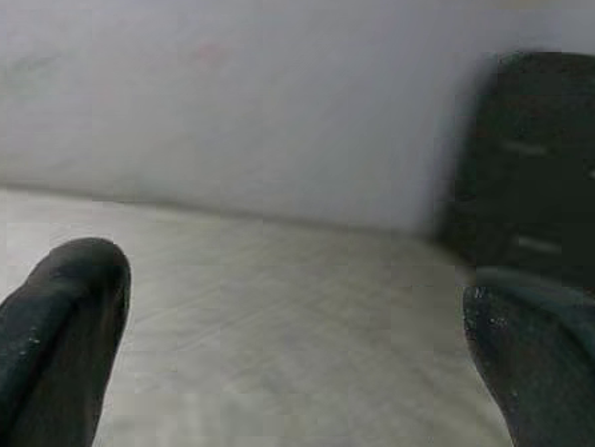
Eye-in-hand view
depth to the surface at (380, 438) (millimeters) = 744
camera range to the surface at (511, 351) (millimeters) = 88
3D dist the surface at (67, 335) to the surface at (167, 416) (millimeters) = 672
farther object (the surface at (167, 416) | the surface at (346, 368)) = surface at (346, 368)
measured distance the surface at (380, 438) to the surface at (287, 428) (millimeters) = 132
